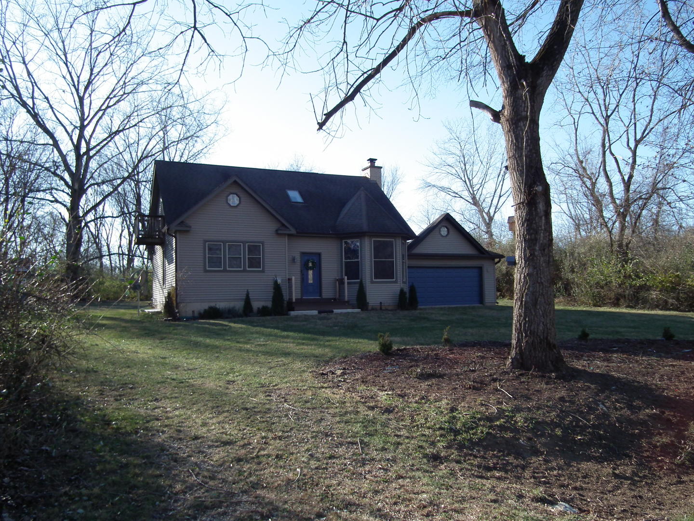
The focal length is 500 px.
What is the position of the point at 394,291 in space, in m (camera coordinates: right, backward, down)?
(1.92, -19.94, 1.24)

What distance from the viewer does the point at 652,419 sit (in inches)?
237

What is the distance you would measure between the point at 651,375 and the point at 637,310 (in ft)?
52.0

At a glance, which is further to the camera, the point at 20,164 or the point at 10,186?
the point at 20,164

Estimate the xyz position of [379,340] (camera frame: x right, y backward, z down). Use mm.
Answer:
(567, -8703, 1391)

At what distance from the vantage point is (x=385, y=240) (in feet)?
64.7

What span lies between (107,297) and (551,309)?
82.5 feet

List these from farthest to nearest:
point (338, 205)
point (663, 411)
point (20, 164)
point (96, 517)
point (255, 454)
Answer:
point (338, 205) > point (20, 164) > point (663, 411) > point (255, 454) > point (96, 517)

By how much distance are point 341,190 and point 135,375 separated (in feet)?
53.4

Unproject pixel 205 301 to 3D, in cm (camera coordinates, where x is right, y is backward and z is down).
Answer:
(-490, -1730, 141)

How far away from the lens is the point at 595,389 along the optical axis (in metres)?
6.53

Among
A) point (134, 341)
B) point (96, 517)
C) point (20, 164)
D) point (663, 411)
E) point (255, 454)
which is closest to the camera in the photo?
point (96, 517)

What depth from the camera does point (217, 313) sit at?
17.0 meters

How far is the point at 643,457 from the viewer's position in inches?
213

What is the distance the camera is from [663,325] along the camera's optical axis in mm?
14836

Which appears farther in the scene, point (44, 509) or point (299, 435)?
point (299, 435)

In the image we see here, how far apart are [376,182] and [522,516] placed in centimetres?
2097

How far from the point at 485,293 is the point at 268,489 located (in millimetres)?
20604

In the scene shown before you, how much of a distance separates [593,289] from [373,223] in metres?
12.3

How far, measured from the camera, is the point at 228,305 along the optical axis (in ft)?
57.8

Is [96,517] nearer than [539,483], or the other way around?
[96,517]

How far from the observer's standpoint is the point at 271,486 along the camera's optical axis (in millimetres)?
3984

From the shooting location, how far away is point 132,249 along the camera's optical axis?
38.5 meters
